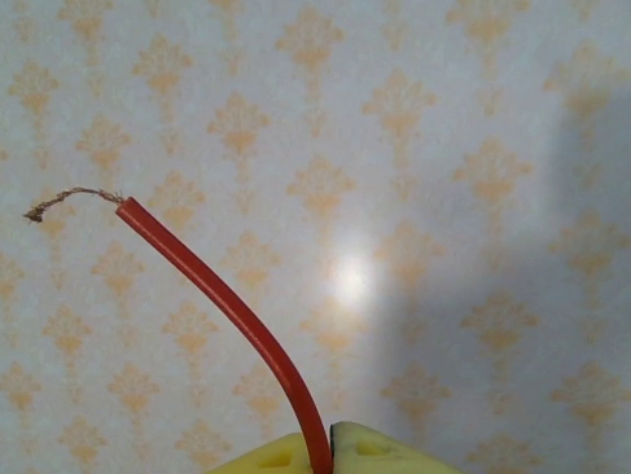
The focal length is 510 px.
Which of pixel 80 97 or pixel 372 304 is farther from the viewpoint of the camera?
pixel 80 97

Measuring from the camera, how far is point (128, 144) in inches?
19.46

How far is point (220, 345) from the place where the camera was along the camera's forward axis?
0.487 m

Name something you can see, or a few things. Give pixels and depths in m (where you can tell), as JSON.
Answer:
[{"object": "red wire", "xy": [235, 316]}, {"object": "patterned wall", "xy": [539, 148], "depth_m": 0.400}]

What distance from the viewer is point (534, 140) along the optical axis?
401 millimetres

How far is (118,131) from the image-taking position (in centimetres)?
49.6

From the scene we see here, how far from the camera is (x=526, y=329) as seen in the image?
1.351ft

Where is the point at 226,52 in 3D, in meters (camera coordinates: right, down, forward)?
(-0.079, -0.163, 0.461)

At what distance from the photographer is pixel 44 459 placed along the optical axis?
55.5 cm

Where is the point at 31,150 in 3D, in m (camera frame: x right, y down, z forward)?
(-0.287, -0.087, 0.523)

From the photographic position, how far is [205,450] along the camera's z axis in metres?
0.502

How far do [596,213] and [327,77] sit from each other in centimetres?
24.4

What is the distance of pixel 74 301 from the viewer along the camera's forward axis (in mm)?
526

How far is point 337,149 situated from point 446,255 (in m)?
0.129

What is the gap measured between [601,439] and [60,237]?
0.536 m

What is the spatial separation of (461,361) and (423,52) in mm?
259

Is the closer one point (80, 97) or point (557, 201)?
point (557, 201)

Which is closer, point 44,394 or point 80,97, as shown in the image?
point 80,97
